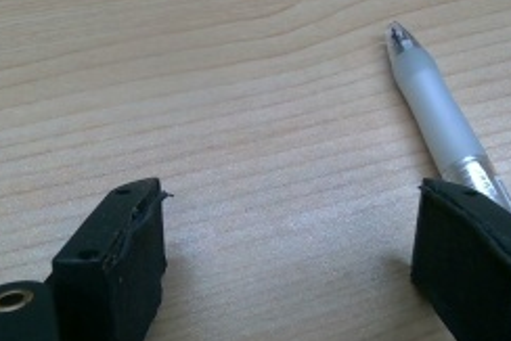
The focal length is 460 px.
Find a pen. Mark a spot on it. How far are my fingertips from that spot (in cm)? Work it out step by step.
Where the fingertips would meet: at (283, 216), depth: about 11.4 cm
Pen: at (440, 114), depth: about 11.8 cm
Ahead = object depth - fingertip depth = 11.8 - 11.4 = 0.4 cm
Right of the fingertips: about 4.2 cm
Down from the fingertips: about -2.6 cm
Distance = sqrt(ahead^2 + right^2 + down^2) = sqrt(0.4^2 + 4.2^2 + (-2.6)^2) = 5.0 cm
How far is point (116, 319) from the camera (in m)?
0.07
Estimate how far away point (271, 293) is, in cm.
10.4
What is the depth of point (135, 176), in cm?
12.0
